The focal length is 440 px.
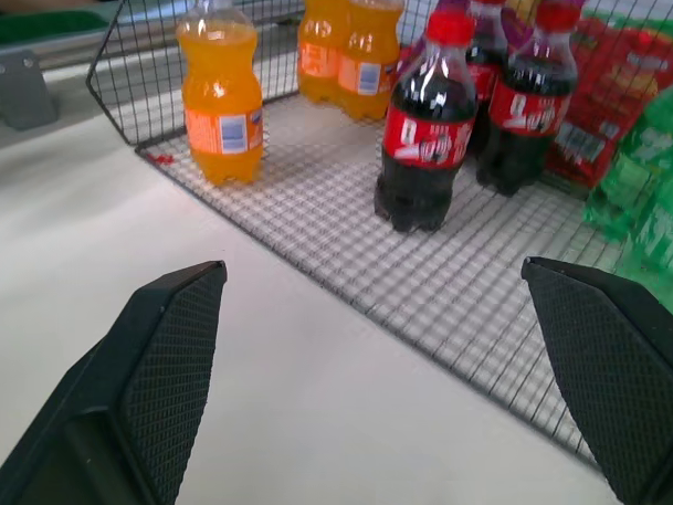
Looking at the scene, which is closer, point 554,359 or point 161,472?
point 161,472

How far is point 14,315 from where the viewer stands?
0.846 feet

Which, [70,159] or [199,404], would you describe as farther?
[70,159]

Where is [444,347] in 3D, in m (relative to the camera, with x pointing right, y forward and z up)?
(0.068, 0.273, -0.059)

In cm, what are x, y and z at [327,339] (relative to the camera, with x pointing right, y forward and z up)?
(-0.5, 26.9, -5.3)

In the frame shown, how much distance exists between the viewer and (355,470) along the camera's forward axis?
8.35 inches

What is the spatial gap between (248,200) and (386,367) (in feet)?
0.61

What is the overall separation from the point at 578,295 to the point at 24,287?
31.0 centimetres

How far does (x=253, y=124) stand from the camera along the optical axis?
349 millimetres

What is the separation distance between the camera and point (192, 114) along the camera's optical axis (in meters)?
0.34

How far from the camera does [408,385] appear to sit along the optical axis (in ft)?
0.82

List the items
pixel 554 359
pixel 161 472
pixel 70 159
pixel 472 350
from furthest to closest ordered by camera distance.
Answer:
1. pixel 70 159
2. pixel 472 350
3. pixel 554 359
4. pixel 161 472

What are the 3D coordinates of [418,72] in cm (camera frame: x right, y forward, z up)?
(5.4, 28.7, 11.9)

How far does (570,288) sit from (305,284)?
9.06 inches

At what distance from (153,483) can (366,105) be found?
455 mm

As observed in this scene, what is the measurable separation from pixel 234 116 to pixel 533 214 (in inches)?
10.66

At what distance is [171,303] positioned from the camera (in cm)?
7.4

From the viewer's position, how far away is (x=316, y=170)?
411 mm

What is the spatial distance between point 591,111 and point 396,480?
0.40 meters

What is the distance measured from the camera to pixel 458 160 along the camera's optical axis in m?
0.31

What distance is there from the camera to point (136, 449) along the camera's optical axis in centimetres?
6.0

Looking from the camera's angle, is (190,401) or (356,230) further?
(356,230)

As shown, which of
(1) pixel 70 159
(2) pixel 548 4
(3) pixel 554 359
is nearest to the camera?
(3) pixel 554 359
